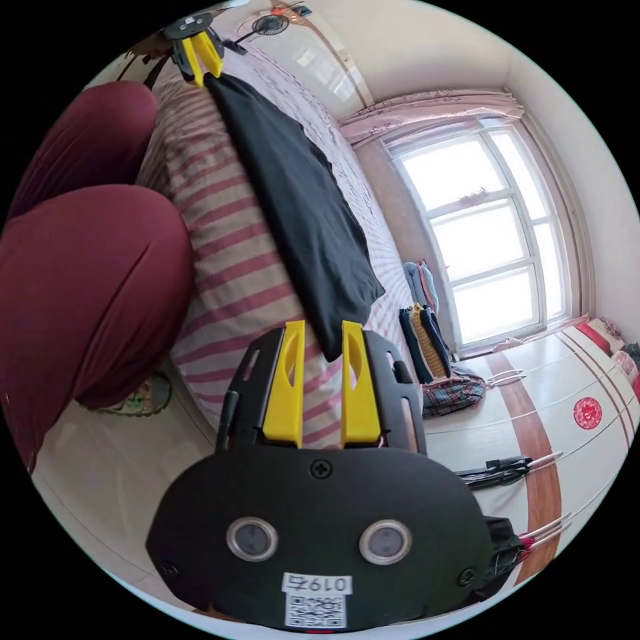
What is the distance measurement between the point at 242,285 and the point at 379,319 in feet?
1.304

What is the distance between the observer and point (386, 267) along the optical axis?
0.897 meters

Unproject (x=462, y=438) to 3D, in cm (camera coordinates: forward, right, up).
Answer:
(101.8, 106.4, -86.3)

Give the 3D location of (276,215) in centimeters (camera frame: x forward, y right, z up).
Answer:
(18.9, -5.2, 12.4)

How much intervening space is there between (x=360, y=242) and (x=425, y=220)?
2.058 m

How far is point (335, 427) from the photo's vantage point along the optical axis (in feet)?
0.774

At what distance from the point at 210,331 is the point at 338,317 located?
166 mm

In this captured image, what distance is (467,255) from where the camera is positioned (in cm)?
190.8

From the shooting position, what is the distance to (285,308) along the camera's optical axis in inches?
8.03

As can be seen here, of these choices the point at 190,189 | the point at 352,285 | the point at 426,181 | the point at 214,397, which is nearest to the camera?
the point at 190,189

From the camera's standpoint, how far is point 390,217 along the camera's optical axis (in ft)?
6.414

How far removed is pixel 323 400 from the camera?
229mm

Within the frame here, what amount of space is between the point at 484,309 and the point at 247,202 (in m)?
2.992

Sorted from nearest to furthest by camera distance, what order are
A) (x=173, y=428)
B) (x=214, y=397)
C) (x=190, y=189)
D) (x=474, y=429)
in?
(x=190, y=189), (x=214, y=397), (x=173, y=428), (x=474, y=429)

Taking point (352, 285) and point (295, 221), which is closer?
point (295, 221)

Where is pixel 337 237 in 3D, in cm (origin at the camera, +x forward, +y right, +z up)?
(36.3, 3.1, 17.9)

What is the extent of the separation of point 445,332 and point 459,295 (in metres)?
0.553

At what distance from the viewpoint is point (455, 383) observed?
1.409 m

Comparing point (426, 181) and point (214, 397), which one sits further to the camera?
point (426, 181)

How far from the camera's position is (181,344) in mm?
258

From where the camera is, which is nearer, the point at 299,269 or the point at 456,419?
the point at 299,269

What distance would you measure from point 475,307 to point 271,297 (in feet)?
9.483

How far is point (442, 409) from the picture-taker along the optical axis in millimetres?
1357
